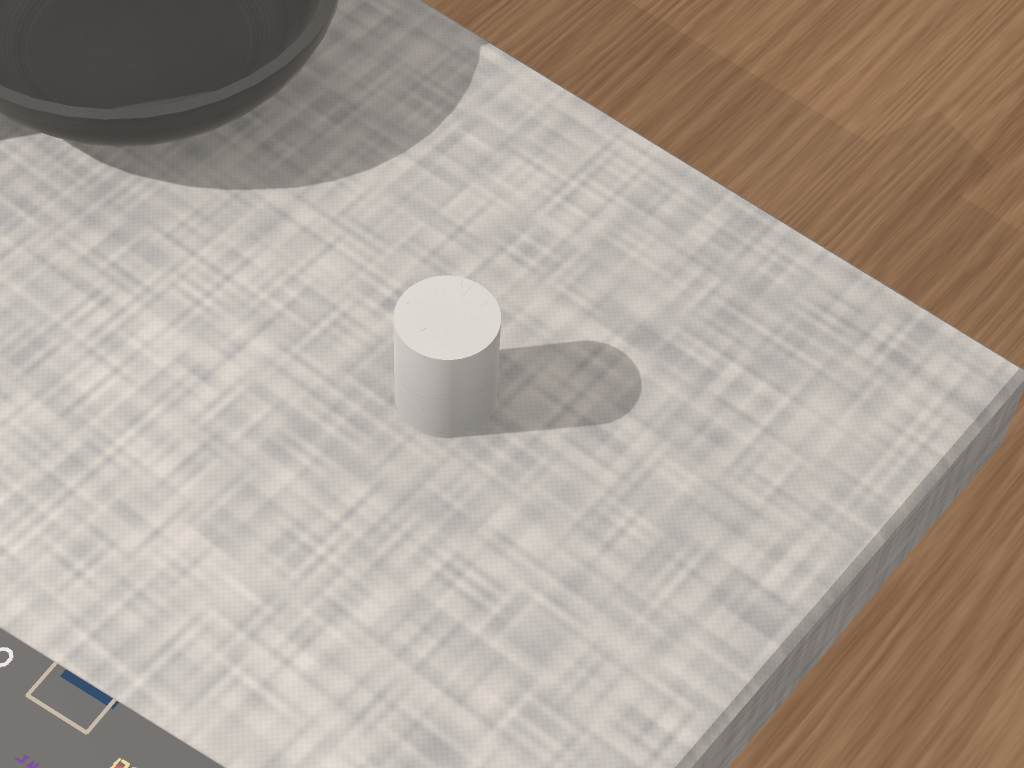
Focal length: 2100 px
teleop here, will the cap at (446, 355) fit between the pads at 2 inches open?
Options: No | Yes
Yes
